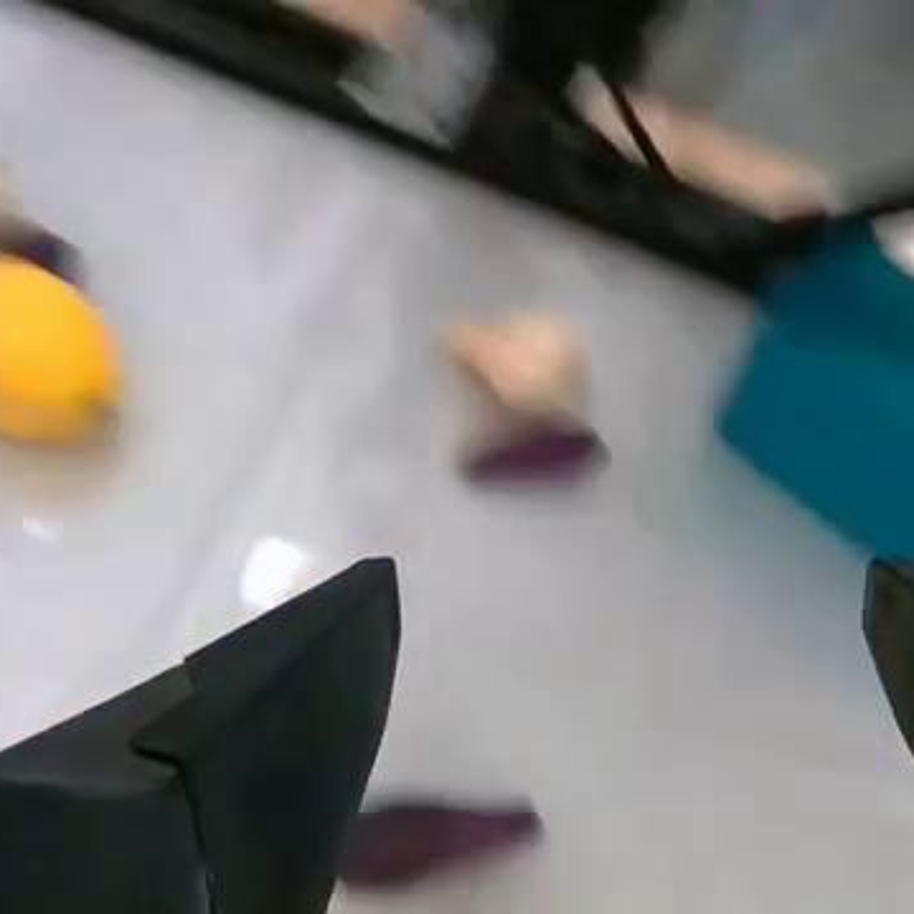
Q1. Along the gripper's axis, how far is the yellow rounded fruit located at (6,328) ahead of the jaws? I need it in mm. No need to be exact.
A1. 154 mm

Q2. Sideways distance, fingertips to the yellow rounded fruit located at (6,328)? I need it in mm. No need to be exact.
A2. 181 mm to the left

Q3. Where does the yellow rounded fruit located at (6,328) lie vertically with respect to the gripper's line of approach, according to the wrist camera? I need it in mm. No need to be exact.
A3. 9 mm up

